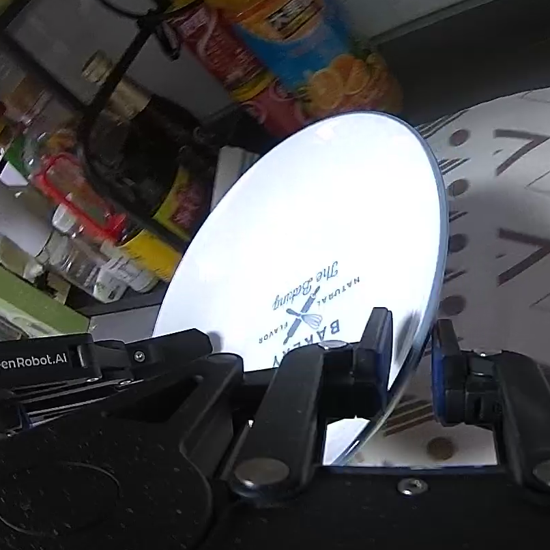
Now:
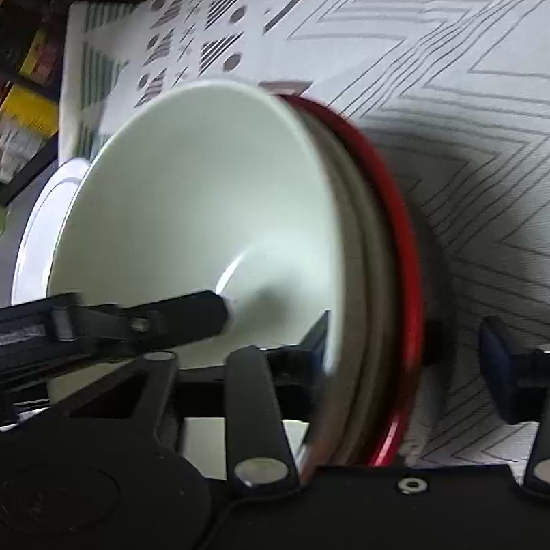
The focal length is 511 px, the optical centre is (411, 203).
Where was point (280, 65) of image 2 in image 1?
[533, 338]
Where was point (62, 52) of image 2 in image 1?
[208, 202]
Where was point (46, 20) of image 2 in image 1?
[187, 152]
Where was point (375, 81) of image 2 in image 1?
out of view
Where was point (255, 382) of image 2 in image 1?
on the gripper
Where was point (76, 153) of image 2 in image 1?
hidden
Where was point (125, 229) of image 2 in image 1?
out of view
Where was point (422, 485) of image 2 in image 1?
on the gripper
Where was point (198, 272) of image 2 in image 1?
out of view
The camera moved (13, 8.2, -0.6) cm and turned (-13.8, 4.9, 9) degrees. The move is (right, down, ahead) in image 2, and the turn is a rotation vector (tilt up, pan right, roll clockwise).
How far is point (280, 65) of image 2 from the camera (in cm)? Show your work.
Match in image 1: (533, 338)
Lens distortion: too large to triangulate
Estimated depth ≈ 29.4 cm
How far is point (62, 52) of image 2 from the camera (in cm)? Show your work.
Match in image 1: (208, 202)
Lens distortion: too large to triangulate
Estimated depth ≈ 41.7 cm
